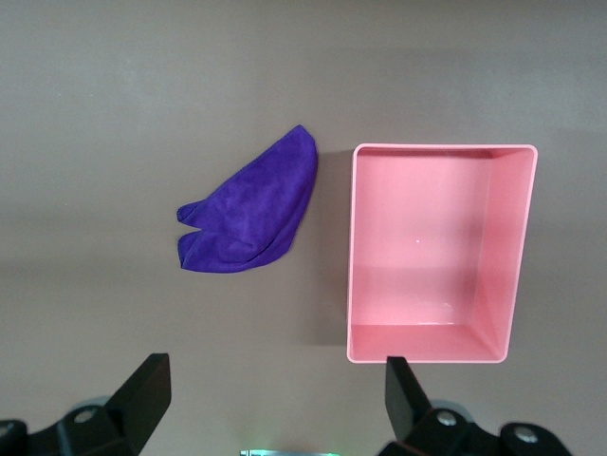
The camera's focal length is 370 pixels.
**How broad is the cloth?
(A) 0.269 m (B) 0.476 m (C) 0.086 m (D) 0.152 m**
D

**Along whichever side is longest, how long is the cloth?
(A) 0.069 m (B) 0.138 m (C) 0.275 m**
C

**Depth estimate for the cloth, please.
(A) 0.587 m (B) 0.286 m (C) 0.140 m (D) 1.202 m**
A

